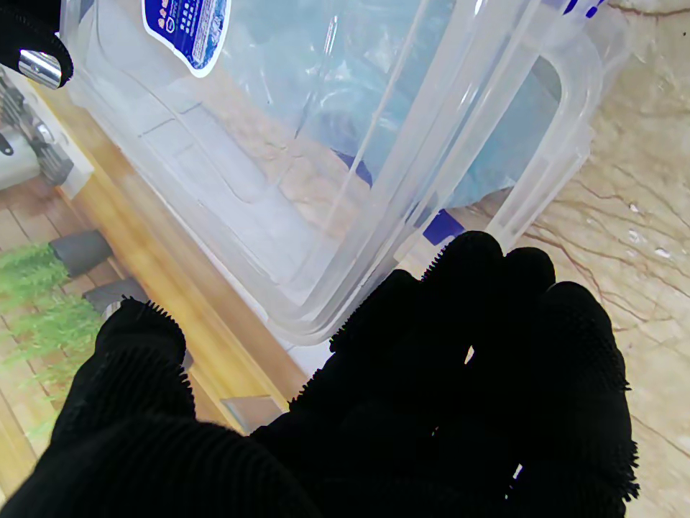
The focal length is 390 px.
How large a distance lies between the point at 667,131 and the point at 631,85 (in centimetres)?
2.5

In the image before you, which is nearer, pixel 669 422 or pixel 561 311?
pixel 561 311

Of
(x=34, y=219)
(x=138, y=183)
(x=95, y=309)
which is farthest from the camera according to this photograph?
(x=138, y=183)

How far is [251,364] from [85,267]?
21.4 cm

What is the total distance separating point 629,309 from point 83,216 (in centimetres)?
53.5

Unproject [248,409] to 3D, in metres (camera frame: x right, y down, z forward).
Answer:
(-0.098, 0.152, 0.390)

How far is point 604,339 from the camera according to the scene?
0.10m

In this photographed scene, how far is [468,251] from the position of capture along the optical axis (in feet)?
0.38

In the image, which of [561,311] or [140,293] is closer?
[561,311]

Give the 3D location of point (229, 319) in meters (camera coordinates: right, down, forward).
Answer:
(-0.129, 0.068, 0.435)

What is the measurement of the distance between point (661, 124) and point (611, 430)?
149mm

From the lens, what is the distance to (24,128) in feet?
1.63

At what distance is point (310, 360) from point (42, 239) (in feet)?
1.08

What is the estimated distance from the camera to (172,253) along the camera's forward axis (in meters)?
0.46

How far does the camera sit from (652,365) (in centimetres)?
23.2

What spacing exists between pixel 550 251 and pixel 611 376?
0.559ft

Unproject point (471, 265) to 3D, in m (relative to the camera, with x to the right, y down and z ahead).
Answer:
(0.037, 0.002, 0.115)

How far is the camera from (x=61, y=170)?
1.592 feet

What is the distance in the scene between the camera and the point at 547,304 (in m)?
0.10

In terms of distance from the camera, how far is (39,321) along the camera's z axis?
378mm

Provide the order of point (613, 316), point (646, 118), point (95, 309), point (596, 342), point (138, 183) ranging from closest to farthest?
point (596, 342) → point (646, 118) → point (613, 316) → point (95, 309) → point (138, 183)

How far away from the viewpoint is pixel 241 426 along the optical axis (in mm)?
380

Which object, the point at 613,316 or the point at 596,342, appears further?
the point at 613,316
